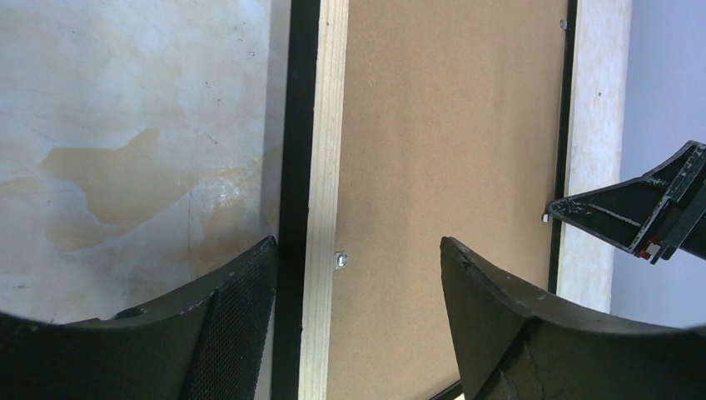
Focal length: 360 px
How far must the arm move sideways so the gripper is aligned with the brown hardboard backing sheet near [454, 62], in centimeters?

Right: 6.2cm

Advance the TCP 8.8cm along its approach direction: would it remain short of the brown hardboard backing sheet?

Yes

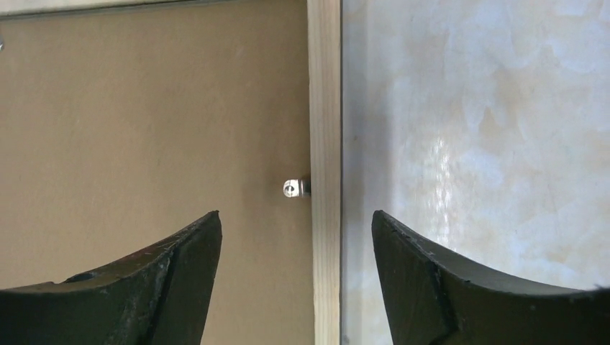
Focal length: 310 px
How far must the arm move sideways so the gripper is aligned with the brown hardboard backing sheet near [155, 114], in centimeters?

Left: 8.6cm

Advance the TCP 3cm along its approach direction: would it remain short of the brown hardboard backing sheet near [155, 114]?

Yes

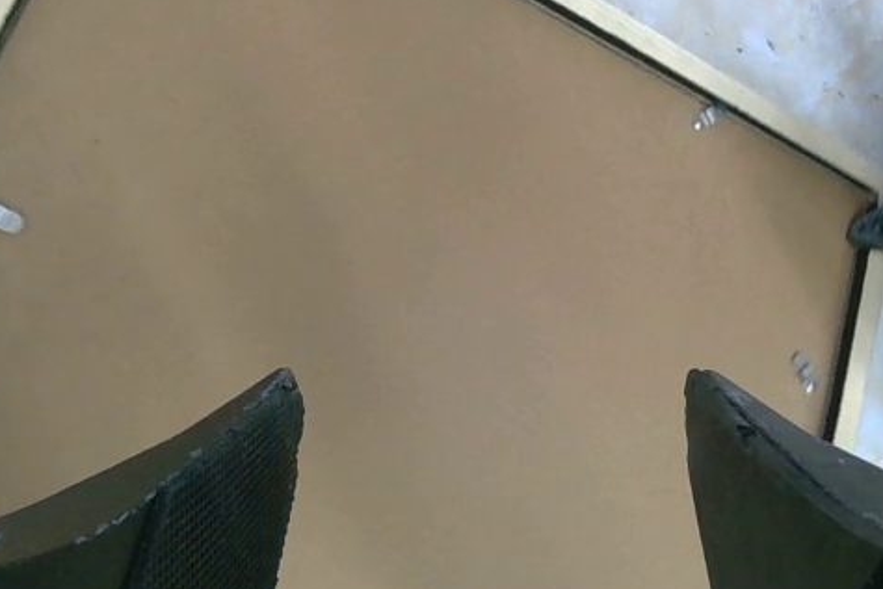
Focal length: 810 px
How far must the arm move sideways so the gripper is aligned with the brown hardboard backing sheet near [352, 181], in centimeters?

Left: 6.1cm

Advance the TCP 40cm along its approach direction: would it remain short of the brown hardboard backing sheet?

No

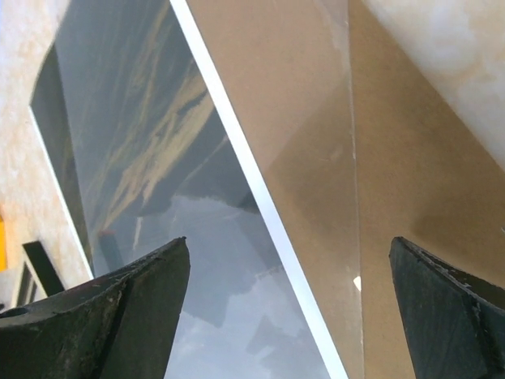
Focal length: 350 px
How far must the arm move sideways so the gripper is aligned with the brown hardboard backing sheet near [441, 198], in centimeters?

Right: 6.4cm

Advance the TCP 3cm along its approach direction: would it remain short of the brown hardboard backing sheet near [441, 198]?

No

